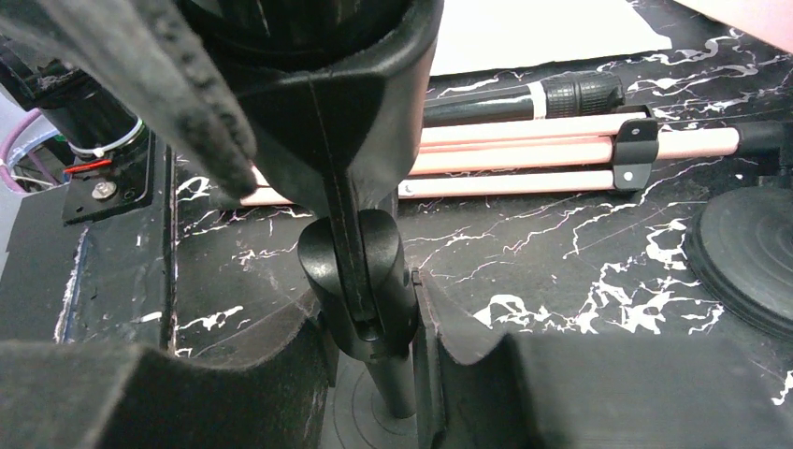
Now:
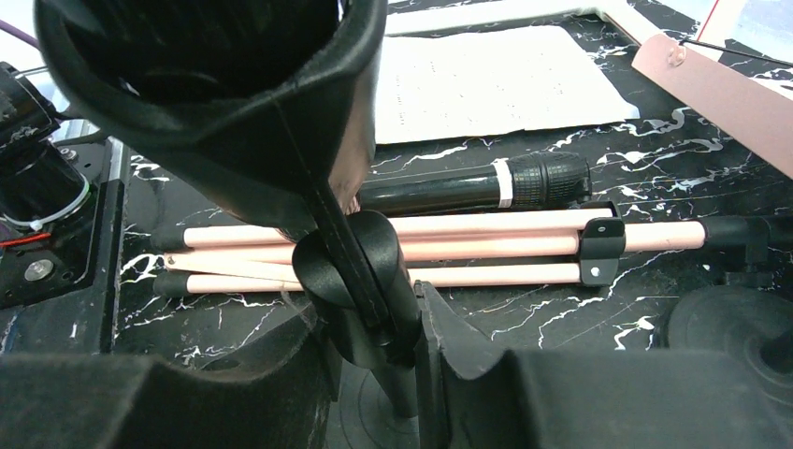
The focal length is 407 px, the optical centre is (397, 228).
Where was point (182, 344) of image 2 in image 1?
[238, 248]
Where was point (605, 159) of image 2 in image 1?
[636, 86]
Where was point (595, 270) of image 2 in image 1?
[628, 175]
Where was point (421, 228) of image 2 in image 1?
[458, 138]
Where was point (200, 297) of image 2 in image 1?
[251, 210]
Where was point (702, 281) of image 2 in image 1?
[735, 186]
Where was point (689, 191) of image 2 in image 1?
[722, 111]
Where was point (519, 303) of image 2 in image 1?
[553, 210]
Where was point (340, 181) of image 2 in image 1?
moved
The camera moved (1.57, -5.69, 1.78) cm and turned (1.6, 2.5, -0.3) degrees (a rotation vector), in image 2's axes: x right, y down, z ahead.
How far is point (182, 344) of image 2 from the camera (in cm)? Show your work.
Match in image 1: (238, 248)
Lens distortion: small
Corrected for the turn = (238, 248) rotated by (-1.6, -2.5, 0.3) degrees = (217, 259)
Parallax in y = 259 − 344 = -85 px
Pixels from centre = 259 − 228 = 31 px
Depth = (focal length × move down − pixels from centre × move ahead) / parallax = (407 × (-5.69) − 31 × 1.78) / (-85) = (-2315.83 − 55.18) / (-85) = -2371.01 / (-85) = 27.9 cm
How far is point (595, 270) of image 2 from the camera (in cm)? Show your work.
Match in image 1: (628, 175)
Lens distortion: small
Corrected for the turn = (628, 175) rotated by (-1.6, -2.5, 0.3) degrees = (605, 189)
Parallax in y = 189 − 270 = -81 px
Pixels from centre = 189 − 228 = -39 px
Depth = (focal length × move down − pixels from centre × move ahead) / parallax = (407 × (-5.69) − (-39) × 1.78) / (-81) = (-2315.83 − (-69.42)) / (-81) = -2246.41 / (-81) = 27.7 cm
